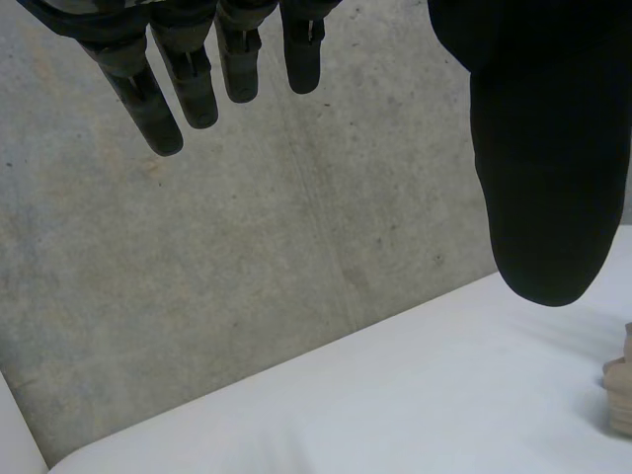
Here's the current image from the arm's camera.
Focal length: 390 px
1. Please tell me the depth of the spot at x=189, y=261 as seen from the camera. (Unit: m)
0.671 m from the camera.
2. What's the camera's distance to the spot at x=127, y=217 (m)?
That's 0.640 m.
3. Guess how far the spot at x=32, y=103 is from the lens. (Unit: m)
Around 0.591 m.
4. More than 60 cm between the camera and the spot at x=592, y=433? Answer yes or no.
no
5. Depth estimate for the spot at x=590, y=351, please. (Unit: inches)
That's 19.1 in.
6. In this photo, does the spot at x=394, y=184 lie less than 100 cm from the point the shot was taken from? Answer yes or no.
yes
